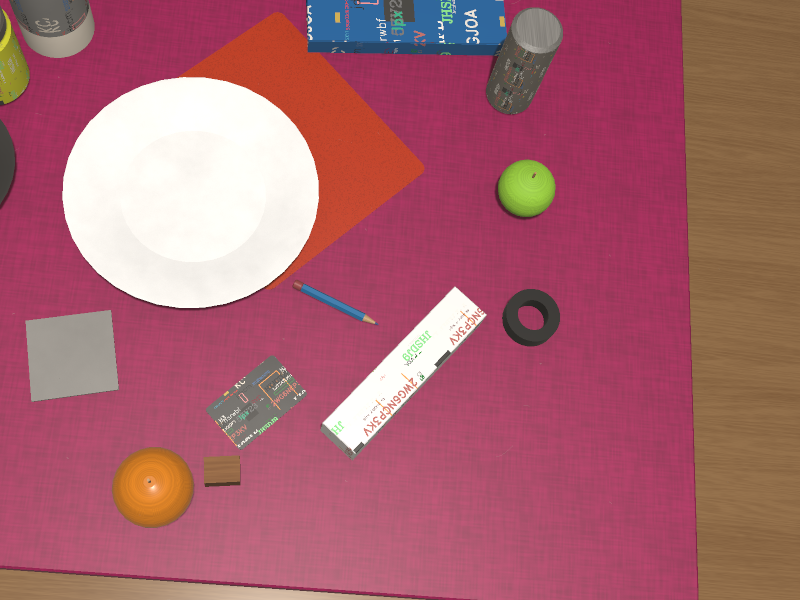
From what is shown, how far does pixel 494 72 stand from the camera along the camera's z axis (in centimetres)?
111.5

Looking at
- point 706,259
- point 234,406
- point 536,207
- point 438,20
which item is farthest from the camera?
point 706,259

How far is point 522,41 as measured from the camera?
1.032 meters

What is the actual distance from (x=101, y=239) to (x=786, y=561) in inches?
52.14

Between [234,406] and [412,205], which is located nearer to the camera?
[234,406]

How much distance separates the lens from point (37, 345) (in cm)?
100.8

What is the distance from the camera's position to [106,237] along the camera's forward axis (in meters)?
1.041

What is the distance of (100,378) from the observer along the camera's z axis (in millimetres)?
1005

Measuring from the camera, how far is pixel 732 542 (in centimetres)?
178.8

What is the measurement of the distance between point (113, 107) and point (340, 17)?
26.4 cm

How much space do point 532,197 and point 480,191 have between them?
7.1cm

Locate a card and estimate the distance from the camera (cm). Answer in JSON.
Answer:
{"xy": [256, 402], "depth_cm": 101.9}

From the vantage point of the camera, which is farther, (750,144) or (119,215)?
(750,144)

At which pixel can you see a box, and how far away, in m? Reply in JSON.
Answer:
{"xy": [402, 373], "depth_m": 1.008}

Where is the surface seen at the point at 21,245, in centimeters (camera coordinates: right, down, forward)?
(-37.8, -5.4, 103.9)

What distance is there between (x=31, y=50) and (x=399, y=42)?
39.4 centimetres

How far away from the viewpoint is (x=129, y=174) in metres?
1.073

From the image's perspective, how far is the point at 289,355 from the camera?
1039mm

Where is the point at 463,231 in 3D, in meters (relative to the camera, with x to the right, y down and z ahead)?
(0.067, -0.073, 1.105)
